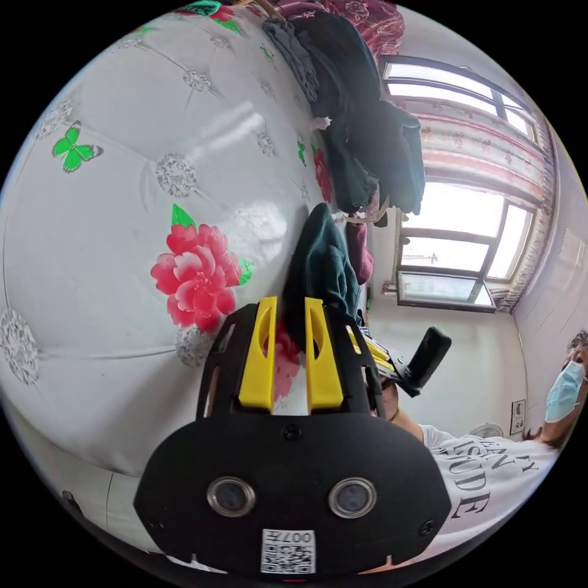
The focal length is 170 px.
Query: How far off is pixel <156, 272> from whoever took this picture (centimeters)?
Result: Roughly 8.6 cm
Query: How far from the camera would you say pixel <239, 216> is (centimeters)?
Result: Roughly 15.0 cm
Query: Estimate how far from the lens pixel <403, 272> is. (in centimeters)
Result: Roughly 223.5 cm
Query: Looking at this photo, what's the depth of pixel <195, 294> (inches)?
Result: Roughly 4.5 in
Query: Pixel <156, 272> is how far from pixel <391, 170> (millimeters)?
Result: Roughly 566 mm
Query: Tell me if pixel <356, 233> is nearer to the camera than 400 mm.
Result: No
